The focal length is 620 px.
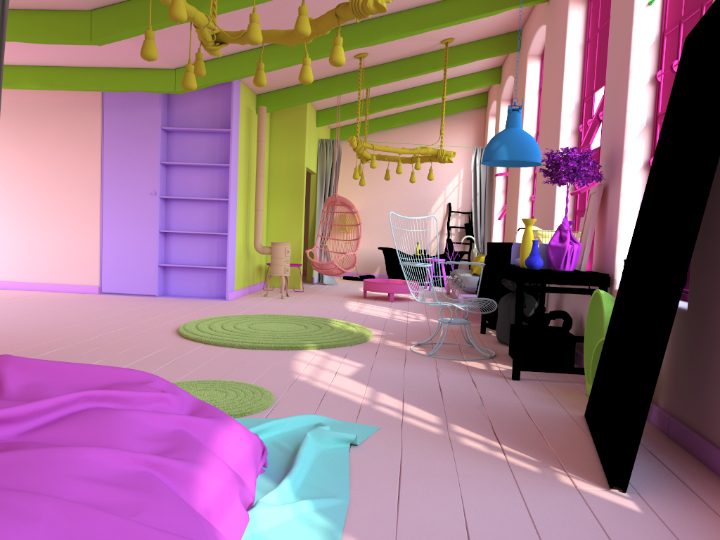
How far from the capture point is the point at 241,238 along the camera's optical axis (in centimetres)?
918

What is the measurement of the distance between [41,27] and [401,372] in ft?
14.8

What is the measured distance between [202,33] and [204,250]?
481 centimetres

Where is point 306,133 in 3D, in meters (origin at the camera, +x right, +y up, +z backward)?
(-0.91, 2.43, -10.58)

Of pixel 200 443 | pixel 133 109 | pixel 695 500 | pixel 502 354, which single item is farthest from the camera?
pixel 133 109

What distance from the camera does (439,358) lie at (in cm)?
528

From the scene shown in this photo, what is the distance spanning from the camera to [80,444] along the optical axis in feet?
6.32

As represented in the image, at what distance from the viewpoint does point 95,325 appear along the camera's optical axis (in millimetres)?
6153

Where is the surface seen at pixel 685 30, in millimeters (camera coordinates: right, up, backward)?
(2097, 1590, -4020)

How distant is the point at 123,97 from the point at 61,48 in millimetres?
1589

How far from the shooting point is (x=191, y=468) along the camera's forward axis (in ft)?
6.48

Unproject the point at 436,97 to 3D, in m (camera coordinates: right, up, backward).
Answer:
(1.41, 3.29, -11.41)

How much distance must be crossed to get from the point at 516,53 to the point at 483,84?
1686 mm

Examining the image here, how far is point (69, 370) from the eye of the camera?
2.46 metres

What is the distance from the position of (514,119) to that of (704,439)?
3.24 m

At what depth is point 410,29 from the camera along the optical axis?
740cm

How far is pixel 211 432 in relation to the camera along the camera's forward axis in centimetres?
238

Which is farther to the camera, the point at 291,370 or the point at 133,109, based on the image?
the point at 133,109

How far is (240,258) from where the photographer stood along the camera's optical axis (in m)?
9.20

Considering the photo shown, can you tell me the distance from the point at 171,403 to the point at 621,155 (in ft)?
11.8

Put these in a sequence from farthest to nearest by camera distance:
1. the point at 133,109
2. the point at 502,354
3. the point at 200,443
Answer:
the point at 133,109 > the point at 502,354 > the point at 200,443

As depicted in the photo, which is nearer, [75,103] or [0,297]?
[0,297]
